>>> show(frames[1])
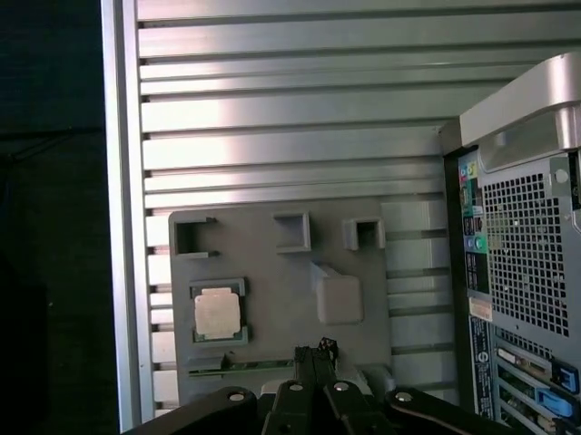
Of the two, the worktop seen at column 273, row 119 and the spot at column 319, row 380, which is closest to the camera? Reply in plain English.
The spot at column 319, row 380 is the nearer one.
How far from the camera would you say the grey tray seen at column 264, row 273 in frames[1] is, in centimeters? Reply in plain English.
Roughly 36.5 cm.
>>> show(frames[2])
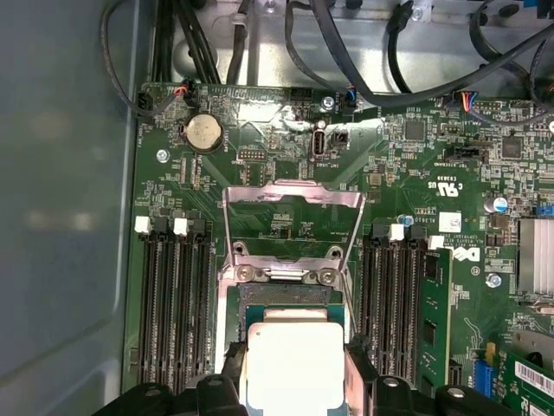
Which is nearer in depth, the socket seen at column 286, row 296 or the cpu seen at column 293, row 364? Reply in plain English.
The closer one is the cpu.
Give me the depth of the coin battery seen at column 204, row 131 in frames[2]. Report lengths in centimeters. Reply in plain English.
About 19.6 cm from the camera.
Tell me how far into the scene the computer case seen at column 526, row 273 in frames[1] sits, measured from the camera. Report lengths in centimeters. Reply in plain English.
It's about 27.3 cm away.
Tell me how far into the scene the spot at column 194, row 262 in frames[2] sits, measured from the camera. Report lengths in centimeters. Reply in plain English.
Looks like 19.7 cm.
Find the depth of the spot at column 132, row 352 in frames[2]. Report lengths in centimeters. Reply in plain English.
19.5 cm from the camera.
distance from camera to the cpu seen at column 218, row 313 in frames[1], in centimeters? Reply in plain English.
The depth is 34.8 cm.
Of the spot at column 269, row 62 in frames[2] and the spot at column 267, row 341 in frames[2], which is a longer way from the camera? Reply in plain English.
the spot at column 269, row 62 in frames[2]
